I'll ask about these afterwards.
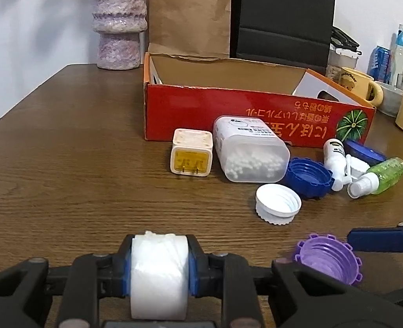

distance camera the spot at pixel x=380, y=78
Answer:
812 millimeters
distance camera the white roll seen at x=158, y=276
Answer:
107 millimeters
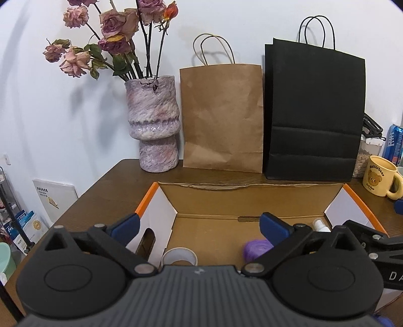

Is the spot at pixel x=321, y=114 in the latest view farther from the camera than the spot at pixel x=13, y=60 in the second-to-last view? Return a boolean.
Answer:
false
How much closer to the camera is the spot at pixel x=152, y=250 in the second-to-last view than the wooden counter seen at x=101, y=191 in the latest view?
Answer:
294 millimeters
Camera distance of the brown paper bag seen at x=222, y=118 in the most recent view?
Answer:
445 millimeters
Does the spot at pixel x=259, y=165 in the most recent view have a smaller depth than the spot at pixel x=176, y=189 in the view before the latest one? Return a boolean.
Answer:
false
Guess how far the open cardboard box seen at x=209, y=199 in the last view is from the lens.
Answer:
304 millimeters
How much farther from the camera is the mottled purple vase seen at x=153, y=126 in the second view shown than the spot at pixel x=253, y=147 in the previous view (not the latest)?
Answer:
139 millimeters
